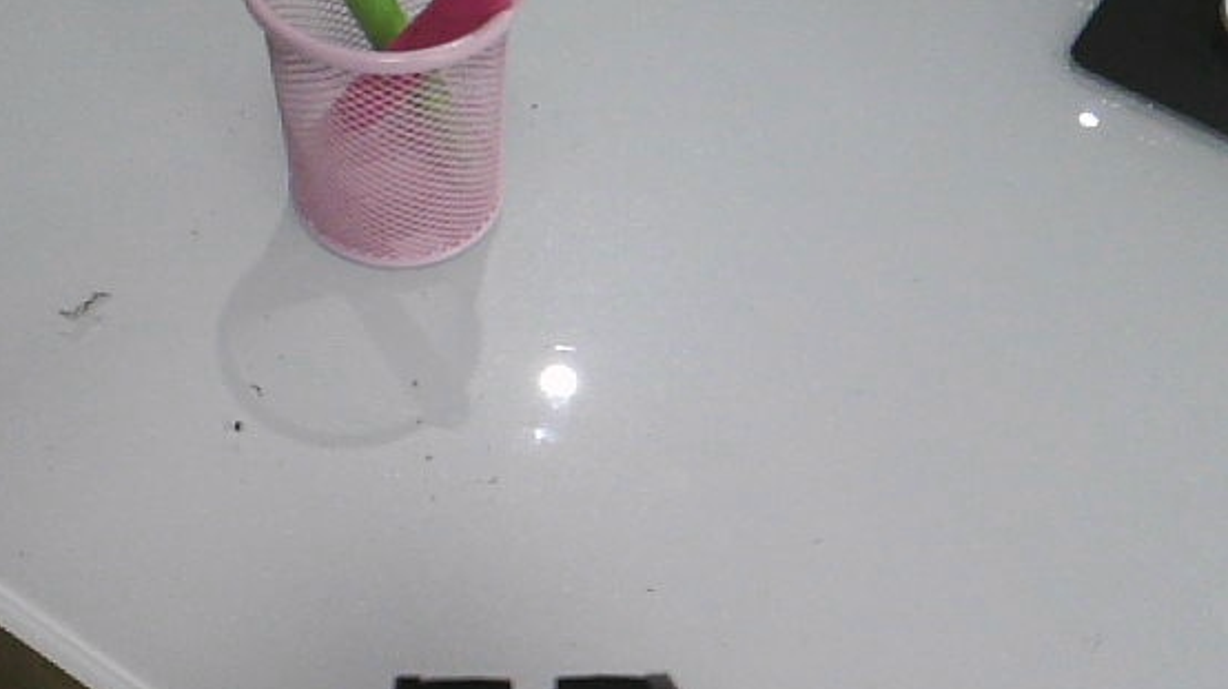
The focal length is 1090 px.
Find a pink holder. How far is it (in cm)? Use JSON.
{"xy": [393, 136], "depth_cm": 34.9}
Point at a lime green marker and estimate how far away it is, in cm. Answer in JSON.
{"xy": [382, 21], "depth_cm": 36.7}
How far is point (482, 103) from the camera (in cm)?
35.5
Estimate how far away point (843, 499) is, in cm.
37.1
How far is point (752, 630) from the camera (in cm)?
34.7
